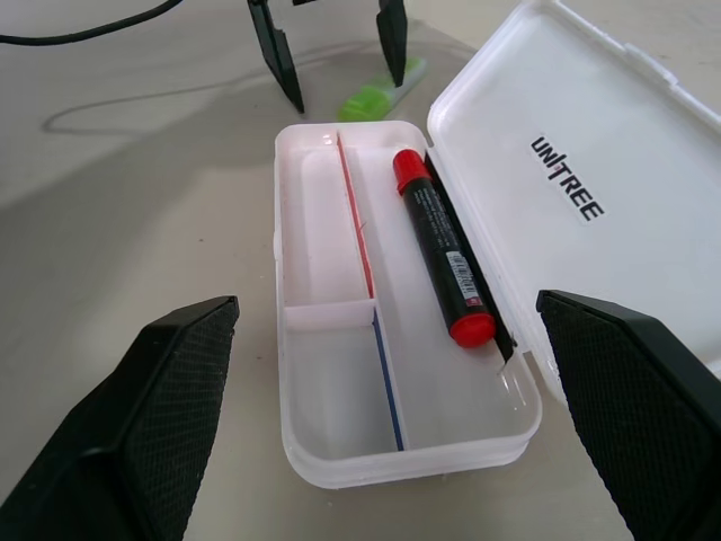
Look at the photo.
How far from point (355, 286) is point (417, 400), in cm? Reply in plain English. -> A string stretched from point (417, 400) to point (355, 286) would measure 6 centimetres.
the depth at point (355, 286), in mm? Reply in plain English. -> The camera is separated from point (355, 286) by 205 millimetres.
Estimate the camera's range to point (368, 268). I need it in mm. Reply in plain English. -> In this image, the depth of point (368, 268) is roughly 203 millimetres.
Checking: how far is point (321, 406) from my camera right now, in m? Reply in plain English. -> The distance from the camera to point (321, 406) is 0.16 metres.
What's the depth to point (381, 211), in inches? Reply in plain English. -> Point (381, 211) appears at a camera distance of 9 inches.
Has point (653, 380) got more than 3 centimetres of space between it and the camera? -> Yes
